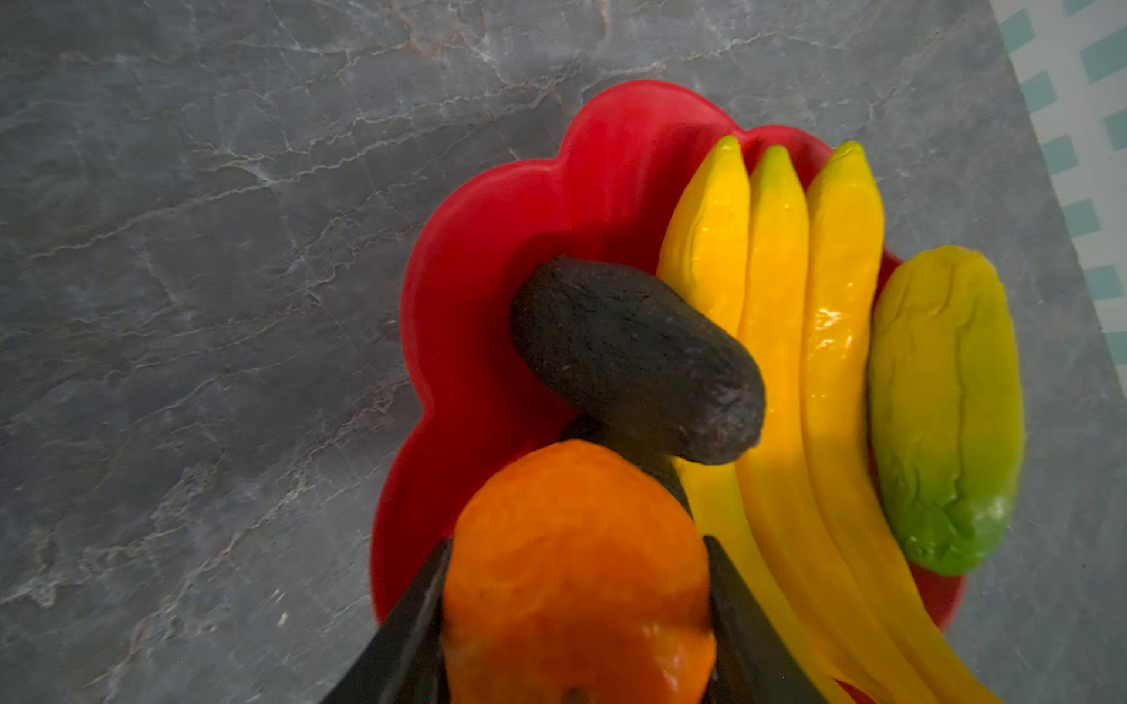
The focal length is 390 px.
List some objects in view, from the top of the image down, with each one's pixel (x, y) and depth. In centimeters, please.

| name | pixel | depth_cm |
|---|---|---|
| yellow banana | [847, 221] | 17.1 |
| yellow banana | [703, 255] | 15.5 |
| black avocado | [616, 342] | 13.1 |
| green yellow mango | [945, 393] | 16.0 |
| yellow banana | [848, 639] | 14.2 |

